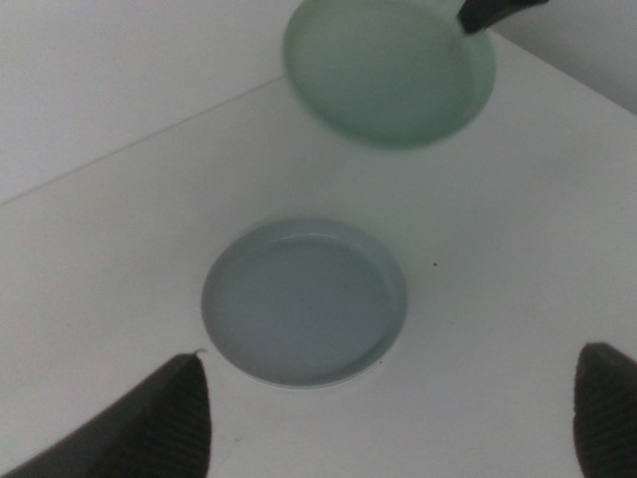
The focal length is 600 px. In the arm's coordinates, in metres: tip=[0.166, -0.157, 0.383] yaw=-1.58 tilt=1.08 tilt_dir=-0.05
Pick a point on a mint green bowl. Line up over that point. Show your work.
Mint green bowl: pixel (390, 75)
Where the gripper would land: below the picture
Offset right in the picture: about 0.029 m
Offset up in the picture: about 0.364 m
Picture right, in the arm's axes = (cos(yaw), sin(yaw)) = (cos(-1.58), sin(-1.58)) = (-0.009, -1.000)
Picture up, in the arm's axes = (-sin(yaw), cos(yaw)) = (1.000, -0.009)
Move = offset right * picture right + offset up * picture up = 0.029 * (-0.009, -1.000) + 0.364 * (1.000, -0.009) = (0.364, -0.032) m
Target = tip + move = (0.166, -0.157) + (0.364, -0.032) = (0.530, -0.189) m
Distance to move = sqrt(0.364^2 + (-0.032)^2) = 0.365 m
Lined up already (within 0.02 m)? 0.365 >= 0.02, so no
